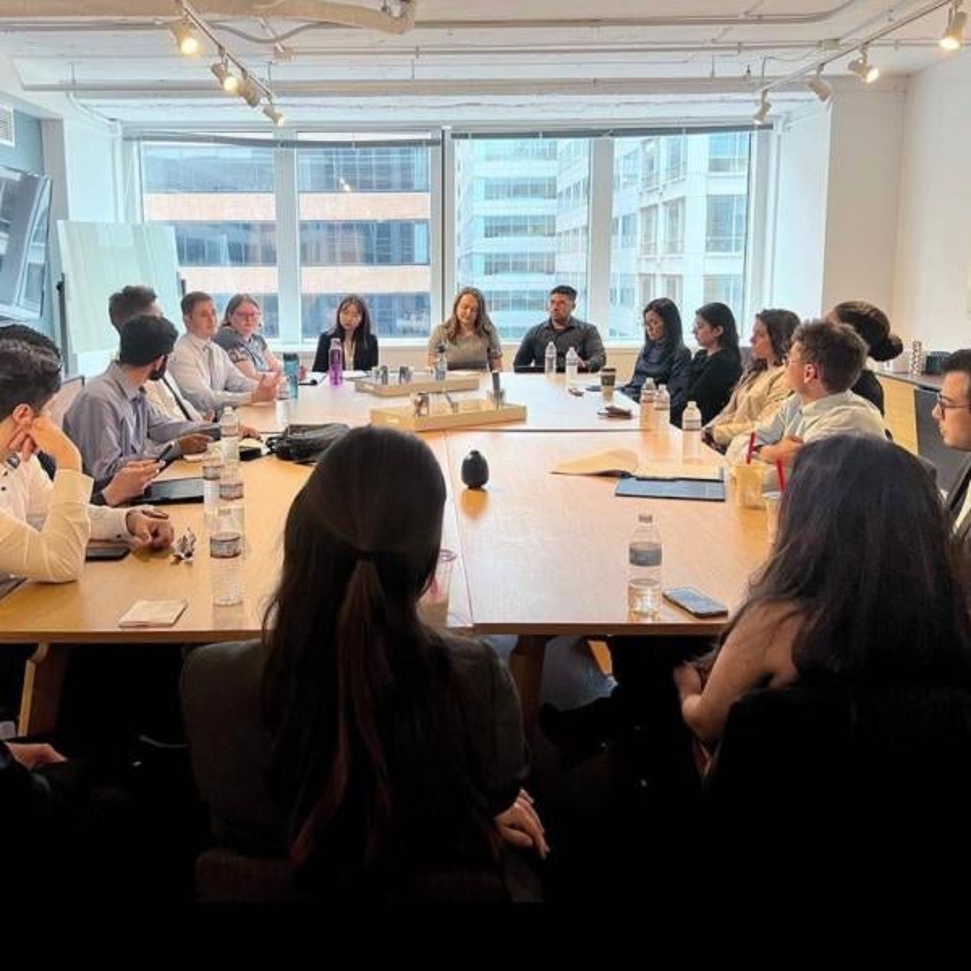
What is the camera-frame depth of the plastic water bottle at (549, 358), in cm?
669.5
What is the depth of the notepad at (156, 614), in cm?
203.1
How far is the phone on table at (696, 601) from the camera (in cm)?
211.9
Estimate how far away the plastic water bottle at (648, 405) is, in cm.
440.6
